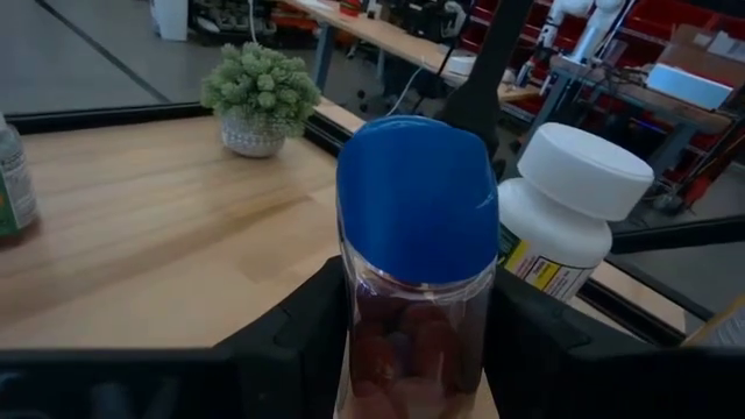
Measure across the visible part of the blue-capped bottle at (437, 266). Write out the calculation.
Real size: about 3.3 cm
Endpoints: (344, 266), (494, 267)
Apparent size = sqrt((494 - 344)^2 + (267 - 266)^2) = 150 px
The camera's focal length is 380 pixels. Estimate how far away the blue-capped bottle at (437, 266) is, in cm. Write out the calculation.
Distance from the camera = focal length * real size / apparent size = 380 * 3.3 / 150 = 8.4 cm
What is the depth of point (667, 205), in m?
3.400
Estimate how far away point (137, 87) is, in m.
2.615
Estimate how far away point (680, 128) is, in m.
1.866
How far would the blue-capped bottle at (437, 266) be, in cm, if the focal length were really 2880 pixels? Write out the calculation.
Distance from the camera = focal length * real size / apparent size = 2880 * 3.3 / 150 = 63.4 cm
